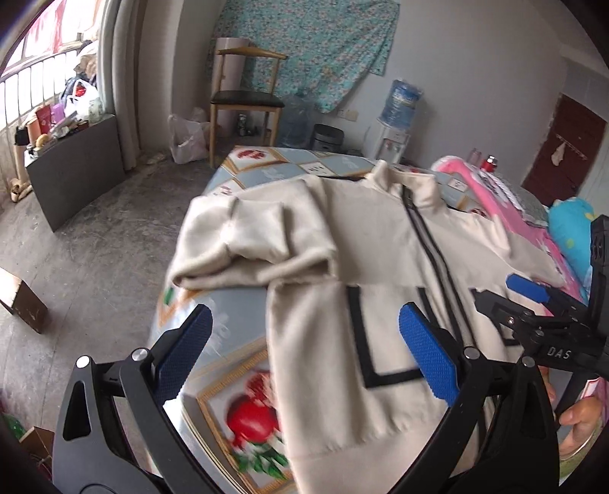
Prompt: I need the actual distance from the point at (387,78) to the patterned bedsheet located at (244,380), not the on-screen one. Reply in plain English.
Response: In the real scene, the point at (387,78) and the patterned bedsheet located at (244,380) are separated by 208.6 cm, point to point.

